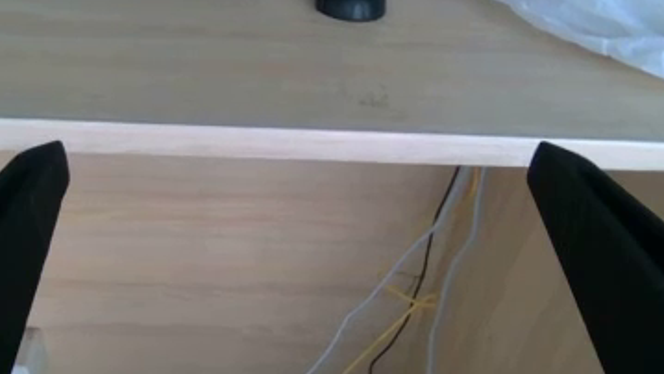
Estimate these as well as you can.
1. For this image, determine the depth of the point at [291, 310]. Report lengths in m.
1.127
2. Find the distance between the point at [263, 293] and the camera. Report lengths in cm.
109.1
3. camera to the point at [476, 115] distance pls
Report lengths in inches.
13.8
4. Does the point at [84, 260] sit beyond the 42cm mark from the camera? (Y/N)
Y
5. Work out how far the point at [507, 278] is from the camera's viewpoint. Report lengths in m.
0.872
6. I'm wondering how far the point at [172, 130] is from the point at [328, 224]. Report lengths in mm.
729
